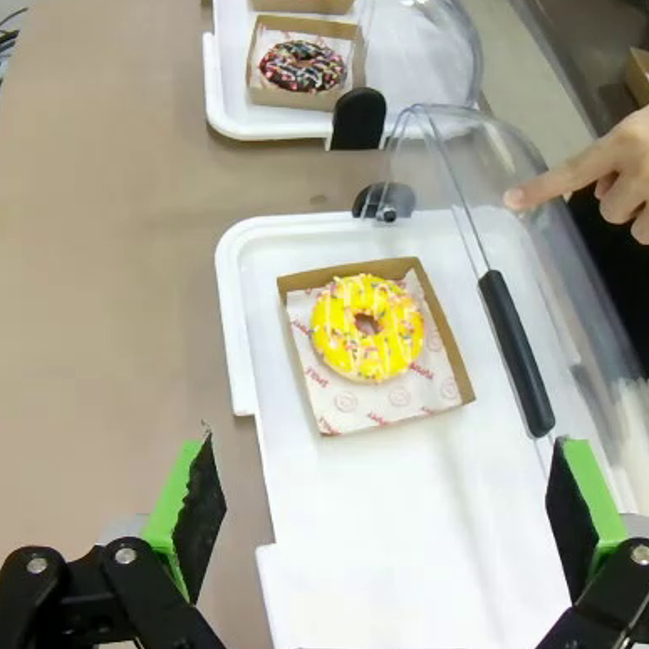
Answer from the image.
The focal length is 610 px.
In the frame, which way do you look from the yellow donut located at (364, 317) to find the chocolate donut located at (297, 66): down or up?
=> up
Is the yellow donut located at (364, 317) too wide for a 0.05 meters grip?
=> yes
